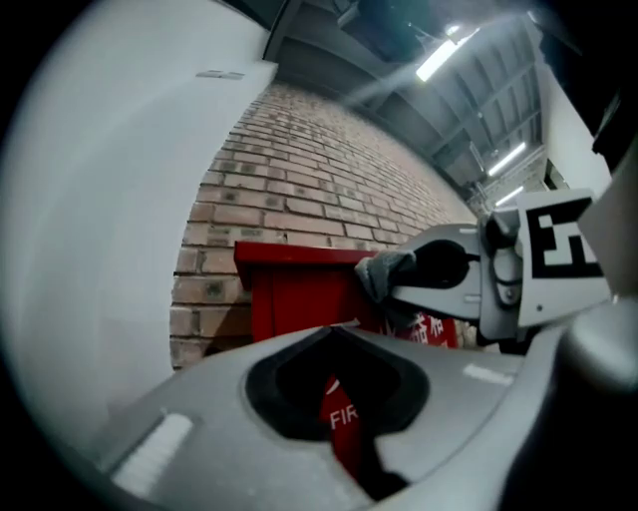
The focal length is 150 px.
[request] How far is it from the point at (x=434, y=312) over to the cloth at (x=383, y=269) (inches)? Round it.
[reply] 2 in
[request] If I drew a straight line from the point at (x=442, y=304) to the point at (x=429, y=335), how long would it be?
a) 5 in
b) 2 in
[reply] a) 5 in
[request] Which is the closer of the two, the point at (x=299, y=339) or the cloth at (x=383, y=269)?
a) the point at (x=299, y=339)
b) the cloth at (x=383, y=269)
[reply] a) the point at (x=299, y=339)
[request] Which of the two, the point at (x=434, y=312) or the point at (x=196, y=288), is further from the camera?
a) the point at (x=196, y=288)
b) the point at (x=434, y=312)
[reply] a) the point at (x=196, y=288)
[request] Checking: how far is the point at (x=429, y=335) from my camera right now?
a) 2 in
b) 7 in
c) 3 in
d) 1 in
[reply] b) 7 in
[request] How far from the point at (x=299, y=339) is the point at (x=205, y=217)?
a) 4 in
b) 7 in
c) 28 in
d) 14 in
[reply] d) 14 in
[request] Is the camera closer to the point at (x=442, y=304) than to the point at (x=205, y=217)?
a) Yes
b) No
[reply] a) Yes
